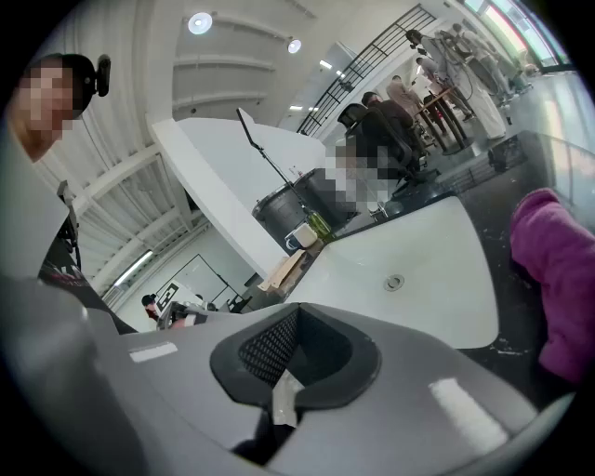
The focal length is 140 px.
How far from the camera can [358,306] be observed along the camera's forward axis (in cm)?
36.2

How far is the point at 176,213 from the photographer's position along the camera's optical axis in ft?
8.079

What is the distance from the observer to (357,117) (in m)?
1.017

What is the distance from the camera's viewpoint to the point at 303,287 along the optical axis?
0.434m

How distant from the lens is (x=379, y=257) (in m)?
0.406

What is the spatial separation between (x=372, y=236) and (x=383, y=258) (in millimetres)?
82

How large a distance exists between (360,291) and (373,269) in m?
0.085

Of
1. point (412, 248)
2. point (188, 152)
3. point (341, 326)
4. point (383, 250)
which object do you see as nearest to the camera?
point (341, 326)

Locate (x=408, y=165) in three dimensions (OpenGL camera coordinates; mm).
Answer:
(1035, 680, -1058)

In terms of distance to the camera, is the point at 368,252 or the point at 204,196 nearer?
the point at 368,252

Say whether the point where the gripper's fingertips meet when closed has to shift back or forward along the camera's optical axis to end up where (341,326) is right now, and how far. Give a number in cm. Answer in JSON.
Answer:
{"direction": "back", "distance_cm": 3.6}

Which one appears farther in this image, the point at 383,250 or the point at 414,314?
the point at 383,250

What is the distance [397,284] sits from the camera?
13.10 inches

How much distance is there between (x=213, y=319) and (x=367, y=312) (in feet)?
1.174

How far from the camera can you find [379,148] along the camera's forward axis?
113.4 cm

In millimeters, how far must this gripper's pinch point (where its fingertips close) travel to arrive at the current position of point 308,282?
357

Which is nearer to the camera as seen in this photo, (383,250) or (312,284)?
(383,250)

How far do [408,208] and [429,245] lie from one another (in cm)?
10.8

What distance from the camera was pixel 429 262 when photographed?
10.80 inches

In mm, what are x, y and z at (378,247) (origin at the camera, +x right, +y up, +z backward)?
(240, -34, -394)

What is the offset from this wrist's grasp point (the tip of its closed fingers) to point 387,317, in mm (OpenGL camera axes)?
(220, -144, -176)

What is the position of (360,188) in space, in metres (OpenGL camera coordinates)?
(0.180, 0.144, -0.389)

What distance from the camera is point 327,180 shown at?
81.54 inches

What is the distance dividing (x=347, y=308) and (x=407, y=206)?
32.1 cm

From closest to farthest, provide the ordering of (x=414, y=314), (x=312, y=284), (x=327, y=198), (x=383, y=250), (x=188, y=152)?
(x=414, y=314) < (x=383, y=250) < (x=312, y=284) < (x=188, y=152) < (x=327, y=198)

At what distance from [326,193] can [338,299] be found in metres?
1.792

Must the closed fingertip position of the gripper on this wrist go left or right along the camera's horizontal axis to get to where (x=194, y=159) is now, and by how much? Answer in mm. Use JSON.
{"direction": "left", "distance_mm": 881}
